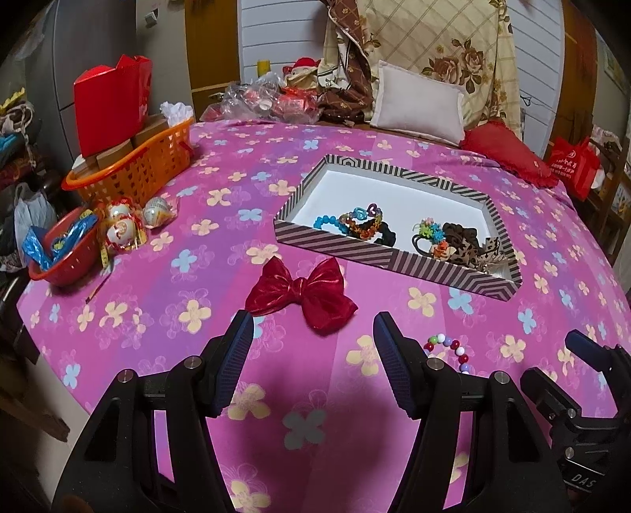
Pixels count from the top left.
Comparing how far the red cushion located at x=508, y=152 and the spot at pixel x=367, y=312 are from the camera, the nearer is the spot at pixel x=367, y=312.
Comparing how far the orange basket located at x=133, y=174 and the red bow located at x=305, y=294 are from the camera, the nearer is the red bow.
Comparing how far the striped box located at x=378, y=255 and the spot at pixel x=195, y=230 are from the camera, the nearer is the striped box located at x=378, y=255.
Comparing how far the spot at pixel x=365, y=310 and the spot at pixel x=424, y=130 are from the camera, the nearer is the spot at pixel x=365, y=310.
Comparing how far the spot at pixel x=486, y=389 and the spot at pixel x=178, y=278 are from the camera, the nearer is the spot at pixel x=486, y=389.
